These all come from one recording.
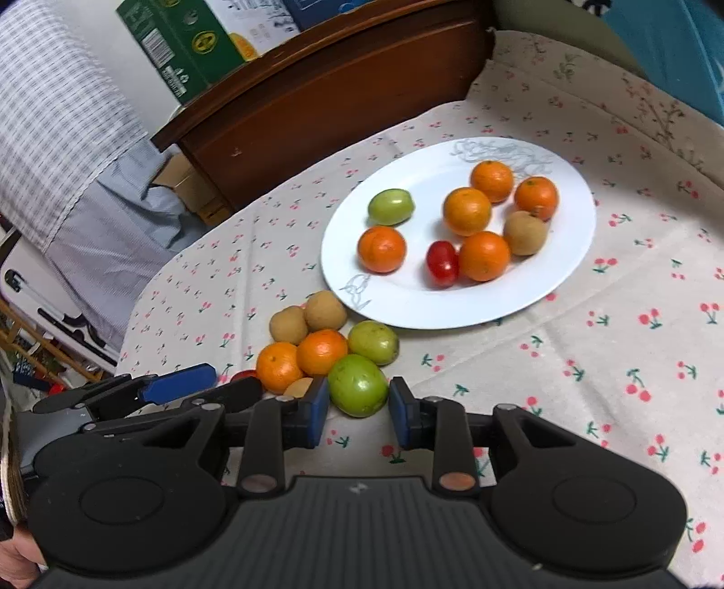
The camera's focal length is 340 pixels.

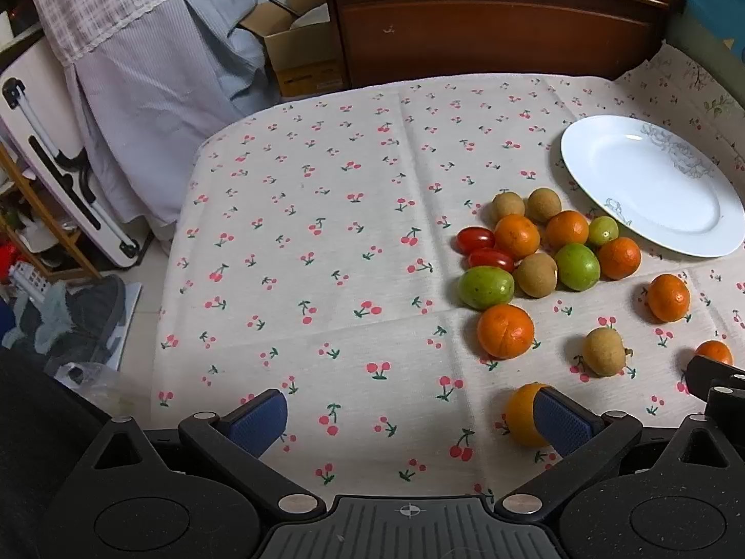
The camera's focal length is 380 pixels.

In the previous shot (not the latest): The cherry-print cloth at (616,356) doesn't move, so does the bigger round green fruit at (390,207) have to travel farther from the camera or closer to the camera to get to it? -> closer
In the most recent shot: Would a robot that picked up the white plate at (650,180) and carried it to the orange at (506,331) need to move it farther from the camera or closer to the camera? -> closer
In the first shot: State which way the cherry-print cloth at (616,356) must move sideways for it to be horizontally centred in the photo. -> left
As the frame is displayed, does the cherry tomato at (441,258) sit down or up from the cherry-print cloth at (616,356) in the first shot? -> up
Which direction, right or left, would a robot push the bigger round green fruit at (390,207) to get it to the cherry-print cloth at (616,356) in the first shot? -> right
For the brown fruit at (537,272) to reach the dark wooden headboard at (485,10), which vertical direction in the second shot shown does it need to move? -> up
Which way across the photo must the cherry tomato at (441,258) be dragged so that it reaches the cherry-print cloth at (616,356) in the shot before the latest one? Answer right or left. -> right
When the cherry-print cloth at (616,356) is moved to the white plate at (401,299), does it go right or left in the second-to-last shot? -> left
